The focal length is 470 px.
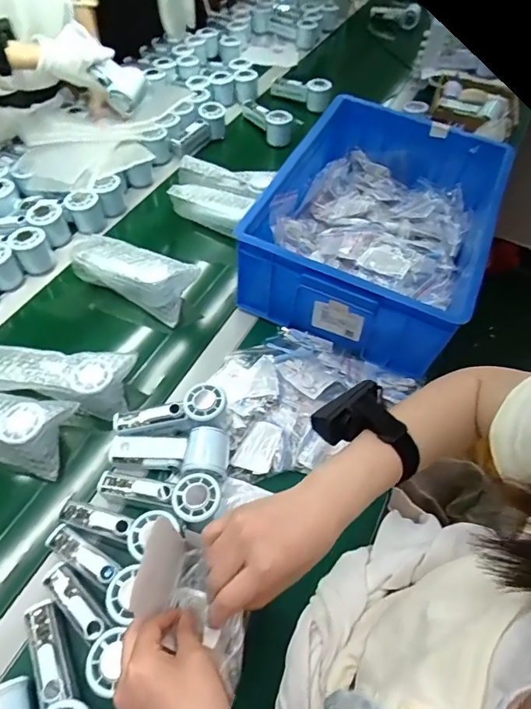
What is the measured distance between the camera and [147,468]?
615 mm

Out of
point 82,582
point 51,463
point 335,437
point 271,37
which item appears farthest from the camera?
point 271,37

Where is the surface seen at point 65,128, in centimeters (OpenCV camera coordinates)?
(-41.1, -46.3, 95.7)

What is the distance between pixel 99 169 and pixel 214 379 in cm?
48.8

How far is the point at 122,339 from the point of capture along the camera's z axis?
3.365 ft

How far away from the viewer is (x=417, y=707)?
248 millimetres

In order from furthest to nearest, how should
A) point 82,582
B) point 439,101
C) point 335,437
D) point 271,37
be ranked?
point 271,37 > point 439,101 > point 82,582 > point 335,437

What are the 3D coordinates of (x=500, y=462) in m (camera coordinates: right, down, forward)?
(0.173, 0.079, 0.344)

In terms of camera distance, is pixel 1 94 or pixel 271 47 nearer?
pixel 1 94

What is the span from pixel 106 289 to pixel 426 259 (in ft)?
1.78

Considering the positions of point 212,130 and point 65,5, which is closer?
point 65,5

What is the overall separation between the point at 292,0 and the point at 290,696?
5.350 ft

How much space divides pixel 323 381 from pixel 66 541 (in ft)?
1.29

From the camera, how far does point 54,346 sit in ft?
3.40

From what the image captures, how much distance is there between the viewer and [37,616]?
0.49 m

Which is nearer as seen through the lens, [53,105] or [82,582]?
[82,582]

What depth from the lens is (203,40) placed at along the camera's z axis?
3.911 ft

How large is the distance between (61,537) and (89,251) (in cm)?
44.7

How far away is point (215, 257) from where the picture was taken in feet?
3.21

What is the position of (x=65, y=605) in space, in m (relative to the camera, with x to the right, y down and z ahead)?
(-0.215, 0.270, 0.502)

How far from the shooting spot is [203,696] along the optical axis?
0.31 m

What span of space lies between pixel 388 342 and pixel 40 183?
676 mm

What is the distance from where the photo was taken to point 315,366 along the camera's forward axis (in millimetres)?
707
